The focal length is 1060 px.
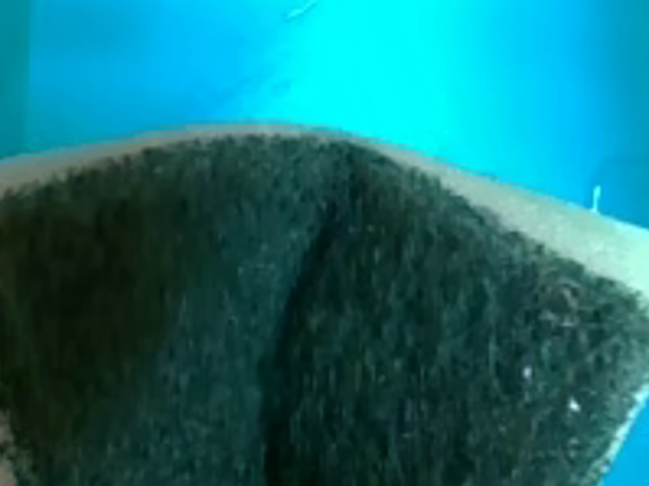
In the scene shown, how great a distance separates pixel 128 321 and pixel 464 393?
0.022 metres

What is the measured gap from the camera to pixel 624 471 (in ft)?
0.767

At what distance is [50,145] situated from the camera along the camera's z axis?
0.181m

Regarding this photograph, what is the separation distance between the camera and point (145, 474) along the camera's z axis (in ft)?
0.220

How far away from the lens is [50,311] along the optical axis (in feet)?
0.220

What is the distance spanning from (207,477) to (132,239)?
1.6cm

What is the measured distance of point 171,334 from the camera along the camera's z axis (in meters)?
0.069

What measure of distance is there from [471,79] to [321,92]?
0.028 metres

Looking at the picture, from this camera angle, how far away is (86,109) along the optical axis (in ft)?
0.594

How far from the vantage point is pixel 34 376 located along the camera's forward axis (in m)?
0.066

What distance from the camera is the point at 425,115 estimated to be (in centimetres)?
19.7

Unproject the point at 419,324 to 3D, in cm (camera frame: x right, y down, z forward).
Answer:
(0.6, 0.5, 7.1)

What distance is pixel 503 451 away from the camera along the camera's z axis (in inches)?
2.74

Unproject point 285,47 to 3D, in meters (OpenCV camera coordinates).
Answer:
(-0.007, -0.034, 0.187)

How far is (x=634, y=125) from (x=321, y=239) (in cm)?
14.9

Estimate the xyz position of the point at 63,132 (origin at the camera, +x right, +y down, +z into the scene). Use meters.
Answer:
(-0.045, -0.019, 0.181)
